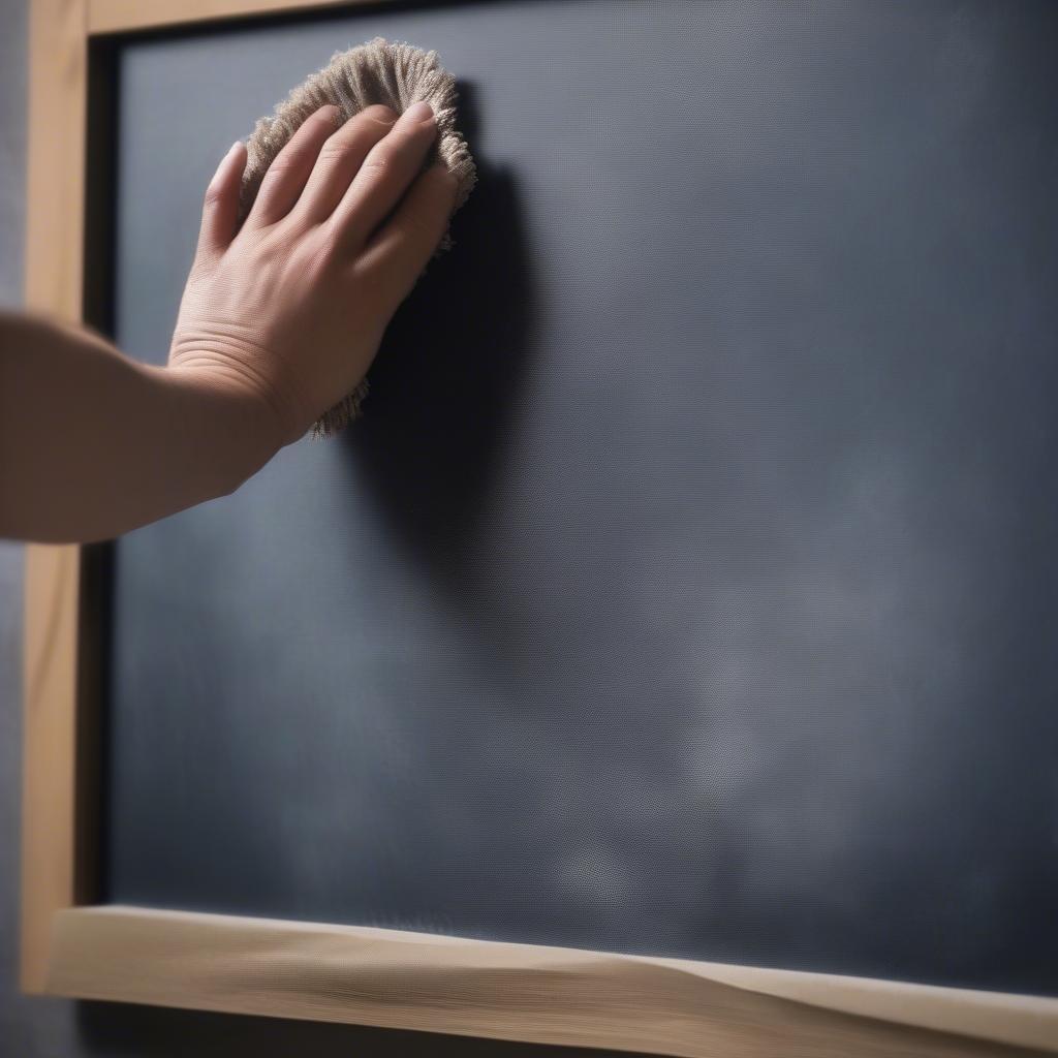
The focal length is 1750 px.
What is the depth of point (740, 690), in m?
0.806
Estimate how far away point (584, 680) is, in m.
0.823
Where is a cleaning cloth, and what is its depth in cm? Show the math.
Pixel: (350, 97)
Opposite edges: (315, 434), (385, 40)
Apparent size = √((385 - 315)² + (434 - 40)²) = 400 px
Physical size ≈ 19.5 cm
Distance = focal length × physical size / apparent size = 1750 × 19.5 / 400 = 85.3 cm
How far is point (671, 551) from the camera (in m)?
0.818
